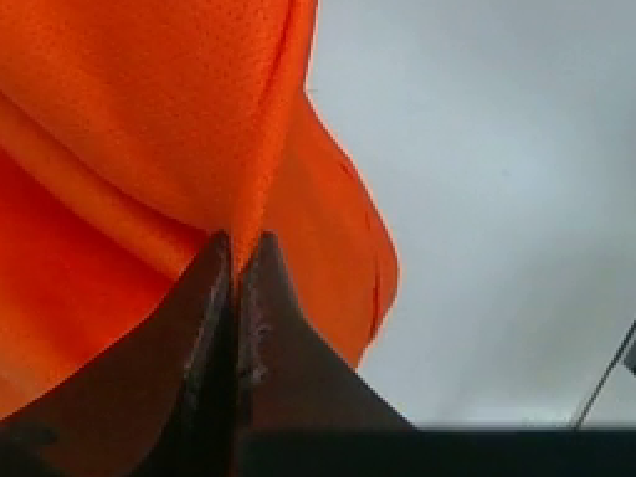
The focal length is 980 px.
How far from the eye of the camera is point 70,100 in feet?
0.492

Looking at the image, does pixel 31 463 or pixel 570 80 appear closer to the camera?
pixel 31 463

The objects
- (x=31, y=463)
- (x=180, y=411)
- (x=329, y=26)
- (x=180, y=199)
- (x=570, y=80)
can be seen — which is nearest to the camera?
(x=31, y=463)

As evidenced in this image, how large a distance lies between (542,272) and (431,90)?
5.37 inches

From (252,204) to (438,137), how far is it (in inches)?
19.39

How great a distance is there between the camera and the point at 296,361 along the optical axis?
3.76 inches

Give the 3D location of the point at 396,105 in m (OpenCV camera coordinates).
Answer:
(0.049, -0.085, 0.620)

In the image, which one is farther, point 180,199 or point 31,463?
point 180,199

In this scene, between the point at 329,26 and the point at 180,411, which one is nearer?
the point at 180,411

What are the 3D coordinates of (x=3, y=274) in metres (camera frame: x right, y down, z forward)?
(-0.056, 0.006, 0.173)

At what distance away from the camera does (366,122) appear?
604mm

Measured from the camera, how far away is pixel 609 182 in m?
0.669

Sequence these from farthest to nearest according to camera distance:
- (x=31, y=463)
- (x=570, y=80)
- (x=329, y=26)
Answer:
(x=570, y=80), (x=329, y=26), (x=31, y=463)

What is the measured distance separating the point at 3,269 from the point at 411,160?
0.450 m

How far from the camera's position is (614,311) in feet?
2.032

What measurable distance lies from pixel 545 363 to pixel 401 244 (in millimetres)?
108

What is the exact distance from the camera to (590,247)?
2.080 ft

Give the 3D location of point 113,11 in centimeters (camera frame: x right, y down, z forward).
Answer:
(-3.2, -3.5, 14.8)

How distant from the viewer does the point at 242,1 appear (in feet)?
0.460

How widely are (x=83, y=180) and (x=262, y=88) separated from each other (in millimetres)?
36

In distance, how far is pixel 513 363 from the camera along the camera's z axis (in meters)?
0.569

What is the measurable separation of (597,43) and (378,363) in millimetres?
343

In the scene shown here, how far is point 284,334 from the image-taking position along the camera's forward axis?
0.103 meters
